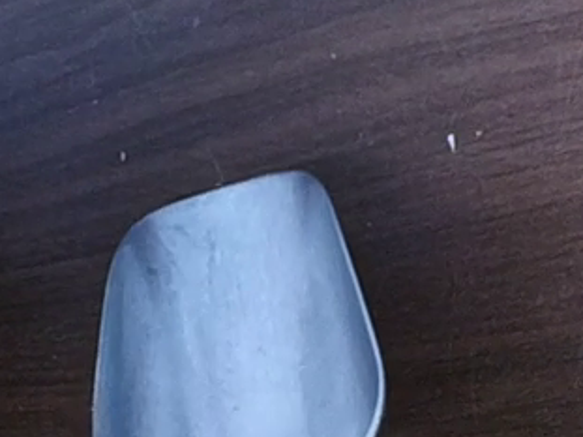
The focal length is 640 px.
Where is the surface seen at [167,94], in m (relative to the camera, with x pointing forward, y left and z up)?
(0.212, 0.042, 0.042)

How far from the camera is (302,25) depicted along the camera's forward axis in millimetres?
210

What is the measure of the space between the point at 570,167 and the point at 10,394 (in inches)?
7.22

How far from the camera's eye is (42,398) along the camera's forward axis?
181 millimetres

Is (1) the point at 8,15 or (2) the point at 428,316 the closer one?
(2) the point at 428,316

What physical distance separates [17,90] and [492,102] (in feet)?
0.57

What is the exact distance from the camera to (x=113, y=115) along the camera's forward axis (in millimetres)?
214

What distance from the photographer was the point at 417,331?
0.17 meters

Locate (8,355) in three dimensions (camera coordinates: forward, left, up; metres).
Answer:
(0.189, 0.091, -0.045)

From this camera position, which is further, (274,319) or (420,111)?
(420,111)

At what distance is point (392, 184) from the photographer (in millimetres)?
182

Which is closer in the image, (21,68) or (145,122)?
(145,122)

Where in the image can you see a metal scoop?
(237, 351)

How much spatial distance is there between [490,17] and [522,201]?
65mm

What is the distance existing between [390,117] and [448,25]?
39mm

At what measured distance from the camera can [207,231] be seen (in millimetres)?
173

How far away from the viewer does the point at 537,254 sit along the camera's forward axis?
6.49 inches

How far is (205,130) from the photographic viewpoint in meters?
0.20
